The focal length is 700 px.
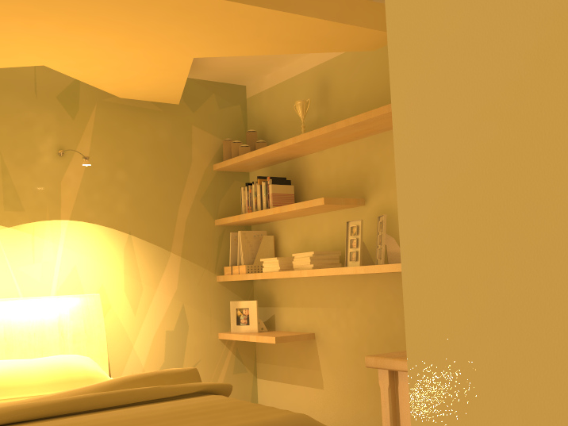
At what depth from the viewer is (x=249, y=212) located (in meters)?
4.80

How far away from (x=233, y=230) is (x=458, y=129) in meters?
4.34

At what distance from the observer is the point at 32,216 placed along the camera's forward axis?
4.40m

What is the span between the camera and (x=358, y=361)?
4.16 meters

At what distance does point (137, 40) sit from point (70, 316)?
1.78m

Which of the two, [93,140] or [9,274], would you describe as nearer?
[9,274]

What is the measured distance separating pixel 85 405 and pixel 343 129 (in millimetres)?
1949

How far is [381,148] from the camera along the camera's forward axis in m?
4.01

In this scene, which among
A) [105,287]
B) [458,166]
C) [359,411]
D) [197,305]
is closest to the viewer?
[458,166]

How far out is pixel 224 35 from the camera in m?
3.53

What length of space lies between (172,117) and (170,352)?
5.31 ft

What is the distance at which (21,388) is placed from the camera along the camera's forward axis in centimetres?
358

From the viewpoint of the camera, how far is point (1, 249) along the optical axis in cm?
428

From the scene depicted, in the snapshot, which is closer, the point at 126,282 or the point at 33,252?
the point at 33,252

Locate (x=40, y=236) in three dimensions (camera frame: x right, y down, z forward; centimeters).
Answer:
(-150, 15, 441)

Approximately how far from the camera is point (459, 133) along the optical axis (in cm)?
85

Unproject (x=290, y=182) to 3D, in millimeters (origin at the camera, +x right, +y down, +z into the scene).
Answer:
(46, -200, 4659)

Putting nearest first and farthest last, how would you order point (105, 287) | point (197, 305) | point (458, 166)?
point (458, 166)
point (105, 287)
point (197, 305)

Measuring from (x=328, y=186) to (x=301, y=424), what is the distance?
2.11m

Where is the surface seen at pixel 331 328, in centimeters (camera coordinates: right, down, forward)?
(30, 72, 438)

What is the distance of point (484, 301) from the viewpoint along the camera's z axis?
820 mm

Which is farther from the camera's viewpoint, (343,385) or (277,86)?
(277,86)

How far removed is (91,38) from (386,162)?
170cm
